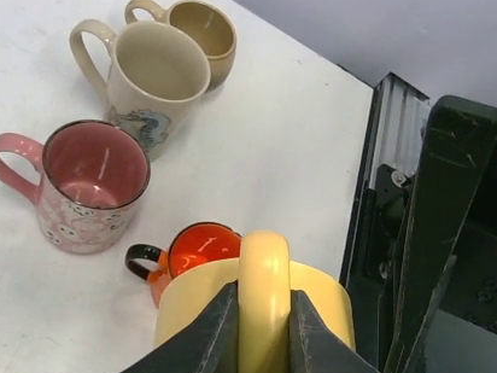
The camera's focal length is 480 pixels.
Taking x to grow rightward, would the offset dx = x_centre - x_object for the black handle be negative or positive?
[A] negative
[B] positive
B
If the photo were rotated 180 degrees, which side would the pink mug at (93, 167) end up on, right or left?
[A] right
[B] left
A
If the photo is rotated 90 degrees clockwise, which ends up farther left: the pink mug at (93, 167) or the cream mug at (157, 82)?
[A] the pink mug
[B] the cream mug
A
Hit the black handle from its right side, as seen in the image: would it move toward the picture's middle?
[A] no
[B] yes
A
